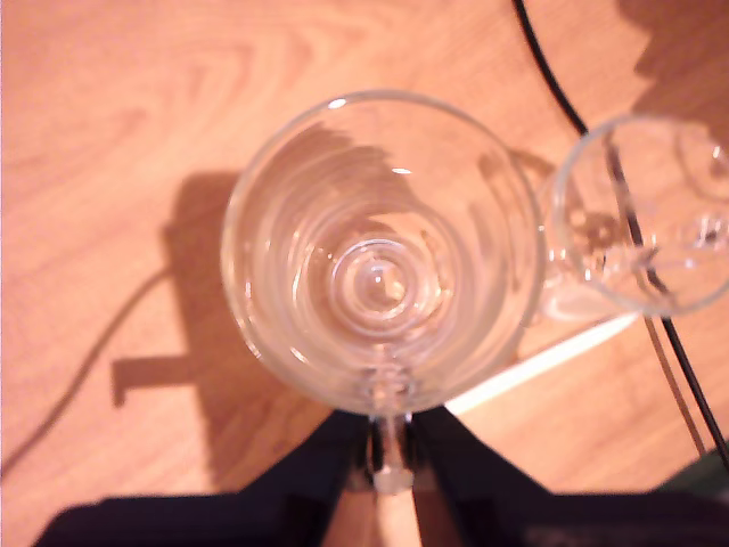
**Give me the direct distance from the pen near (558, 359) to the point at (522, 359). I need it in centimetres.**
roughly 1.8 centimetres

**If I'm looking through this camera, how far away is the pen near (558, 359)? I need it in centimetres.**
roughly 25.8 centimetres

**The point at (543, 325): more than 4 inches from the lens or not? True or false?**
true

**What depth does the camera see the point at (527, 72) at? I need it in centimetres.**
roughly 28.2 centimetres

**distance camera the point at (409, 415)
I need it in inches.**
roughly 4.2 inches

